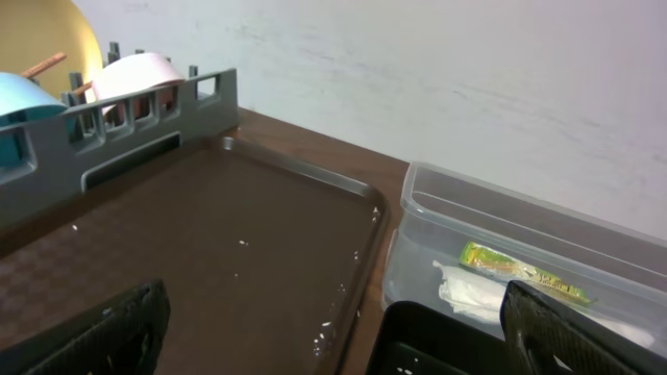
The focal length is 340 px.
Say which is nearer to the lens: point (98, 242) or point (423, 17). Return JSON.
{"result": "point (98, 242)"}

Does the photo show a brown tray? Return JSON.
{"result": true}

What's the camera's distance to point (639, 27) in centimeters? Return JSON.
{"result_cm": 43.8}

